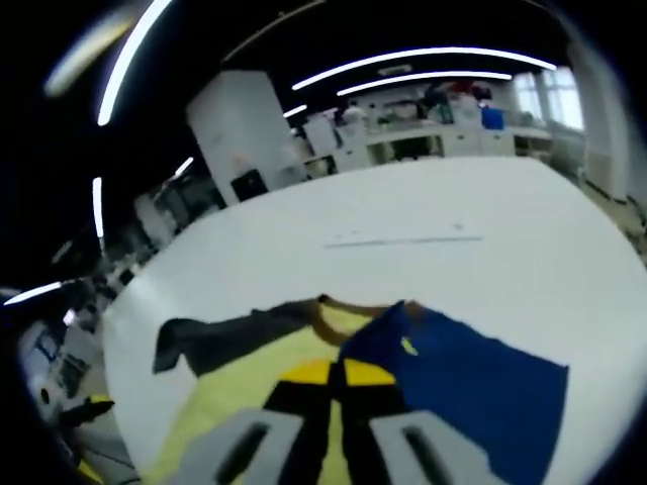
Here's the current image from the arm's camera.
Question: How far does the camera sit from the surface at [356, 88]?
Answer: 437.8 centimetres

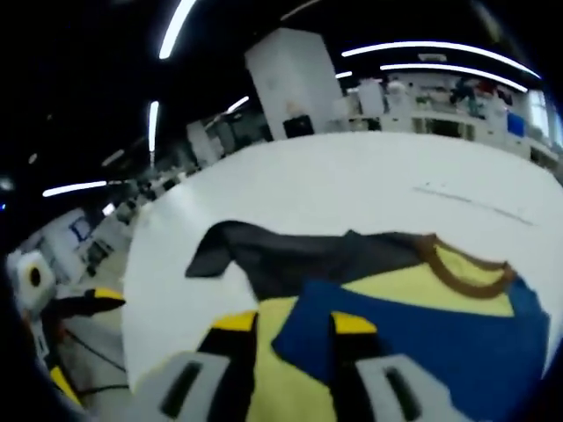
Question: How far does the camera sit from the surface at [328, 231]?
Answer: 26.0 centimetres

